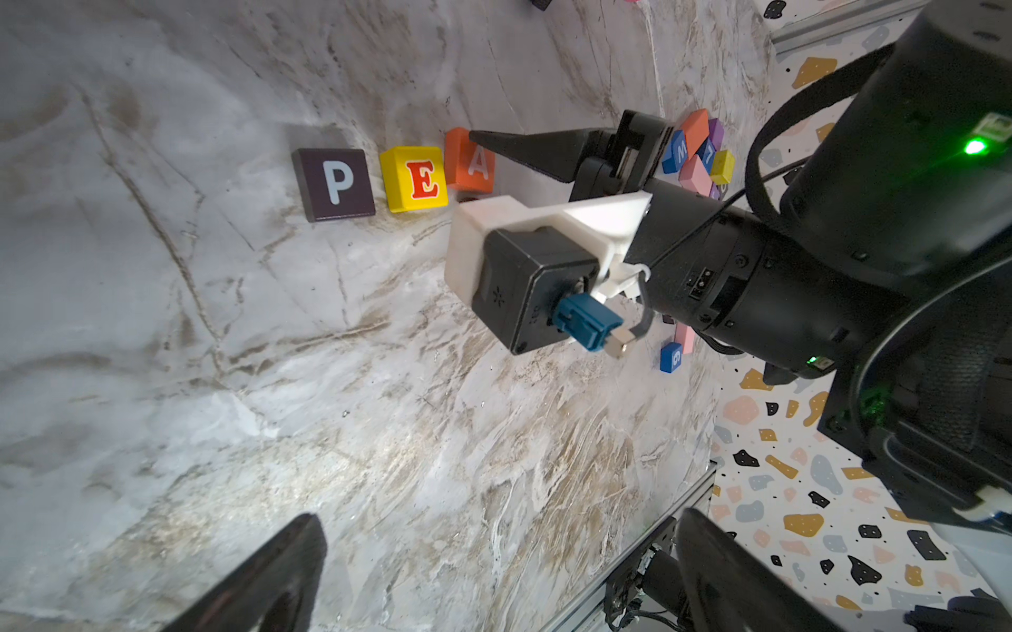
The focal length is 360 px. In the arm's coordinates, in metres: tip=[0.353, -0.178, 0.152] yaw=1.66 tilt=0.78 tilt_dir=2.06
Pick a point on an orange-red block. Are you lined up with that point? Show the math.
Orange-red block: pixel (469, 159)
Going straight down, the gripper lands at: (330, 390)
Gap right in the image ≈ 0.080 m
Gap up in the image ≈ 0.119 m
Image right, in the arm's axes = (cos(yaw), sin(yaw)) = (cos(1.66), sin(1.66)) = (-0.089, 0.996)
Image up, in the arm's axes = (-sin(yaw), cos(yaw)) = (-0.996, -0.089)
Move = gap right × image right + gap up × image up = 0.080 × (-0.089, 0.996) + 0.119 × (-0.996, -0.089) = (-0.126, 0.069) m
Goal = tip + move = (0.353, -0.178) + (-0.126, 0.069) = (0.227, -0.109) m
Length of the move = √((-0.126)² + 0.069²) = 0.144 m
Lined up (within 0.02 m)? 0.144 ≥ 0.02, so no
